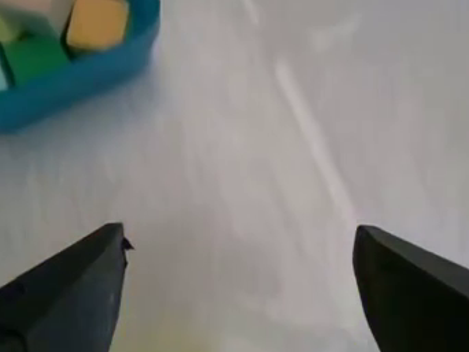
the teal tray at pixel (93, 60) vertical displacement from fingertip boresight, wrist camera (inches; positive means up):
+1.2
the teal tray at pixel (93, 60) left-right relation to gripper:
left
the teal tray at pixel (93, 60) forward distance from tips along the gripper's axis (inches):
4.7
